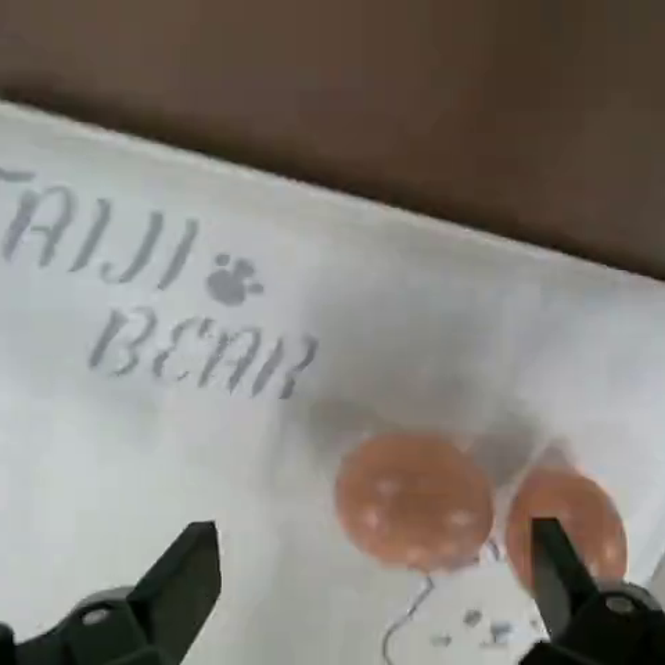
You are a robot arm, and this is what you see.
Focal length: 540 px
- the light-brown oval egg at (414, 504) - width (cm): 5
- camera-to-light-brown oval egg at (414, 504) distance (cm): 16
